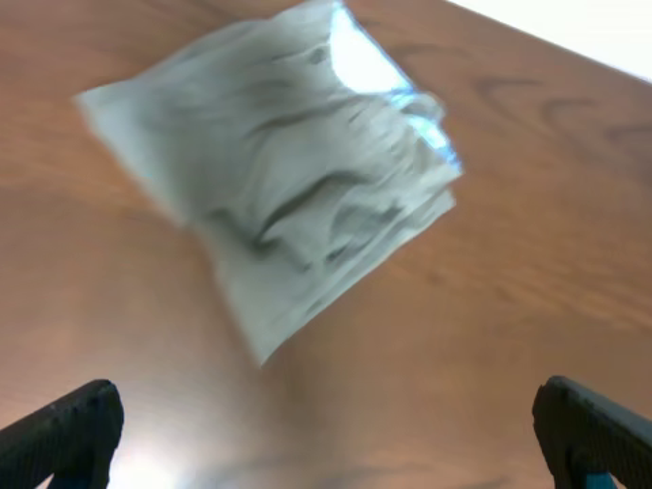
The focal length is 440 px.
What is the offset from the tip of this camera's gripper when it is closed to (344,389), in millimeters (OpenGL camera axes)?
(17, -103, -321)

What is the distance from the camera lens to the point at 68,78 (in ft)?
1.339

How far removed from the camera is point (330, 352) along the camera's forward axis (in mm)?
420

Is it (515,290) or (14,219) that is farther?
(515,290)

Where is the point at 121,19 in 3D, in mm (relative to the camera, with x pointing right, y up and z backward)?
(-201, 221, -432)

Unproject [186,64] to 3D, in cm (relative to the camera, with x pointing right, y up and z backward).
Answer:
(-11.8, 15.3, -37.4)

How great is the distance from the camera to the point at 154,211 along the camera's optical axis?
0.404 metres

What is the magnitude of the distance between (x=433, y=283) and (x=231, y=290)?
0.216 metres

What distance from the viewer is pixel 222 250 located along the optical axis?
35.2 centimetres

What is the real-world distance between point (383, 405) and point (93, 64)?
427 millimetres

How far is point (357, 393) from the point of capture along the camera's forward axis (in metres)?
0.419

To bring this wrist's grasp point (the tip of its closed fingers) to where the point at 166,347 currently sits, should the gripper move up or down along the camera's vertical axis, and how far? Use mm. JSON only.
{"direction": "down", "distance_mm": 55}

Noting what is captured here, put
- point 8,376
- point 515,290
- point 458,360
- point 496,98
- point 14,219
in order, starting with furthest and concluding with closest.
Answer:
point 496,98
point 515,290
point 458,360
point 14,219
point 8,376

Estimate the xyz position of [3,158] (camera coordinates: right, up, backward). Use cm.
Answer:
(-27.9, 7.5, -38.0)

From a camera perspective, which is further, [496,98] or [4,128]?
[496,98]

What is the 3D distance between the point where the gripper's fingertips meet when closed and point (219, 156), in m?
0.305

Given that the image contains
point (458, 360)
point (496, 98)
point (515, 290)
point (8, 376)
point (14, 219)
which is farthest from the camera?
point (496, 98)

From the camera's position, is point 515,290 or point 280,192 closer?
point 280,192

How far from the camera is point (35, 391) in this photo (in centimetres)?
35.2

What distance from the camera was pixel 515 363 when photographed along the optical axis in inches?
18.49

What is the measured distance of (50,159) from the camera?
39.0cm

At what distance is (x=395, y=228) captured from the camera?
44.6cm

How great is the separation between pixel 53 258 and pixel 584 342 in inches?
21.69

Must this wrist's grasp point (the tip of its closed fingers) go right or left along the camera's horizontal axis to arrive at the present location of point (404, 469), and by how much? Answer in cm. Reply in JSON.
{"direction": "right", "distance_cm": 7.4}

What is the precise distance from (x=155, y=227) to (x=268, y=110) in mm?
146

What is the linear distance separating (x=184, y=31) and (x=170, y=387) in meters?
0.345

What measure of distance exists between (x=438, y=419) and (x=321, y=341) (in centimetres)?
14.2
